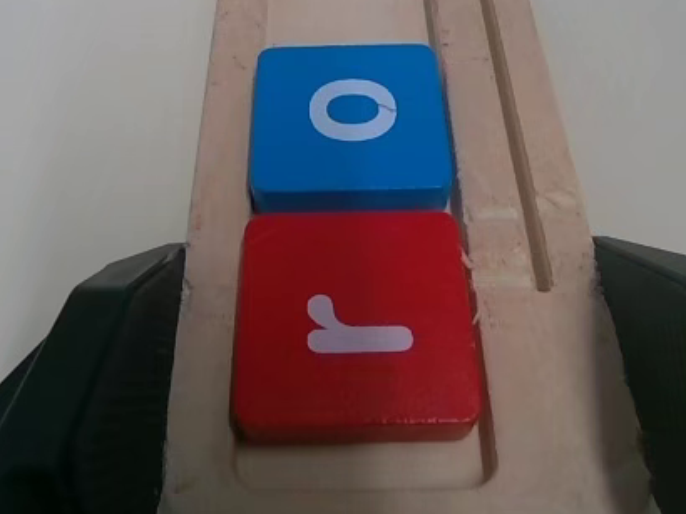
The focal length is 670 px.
Prompt: gripper aperture needed for the blue block @ (x=352, y=133) (cm)? A rough figure will do. Leave out the unit.
Response: 3

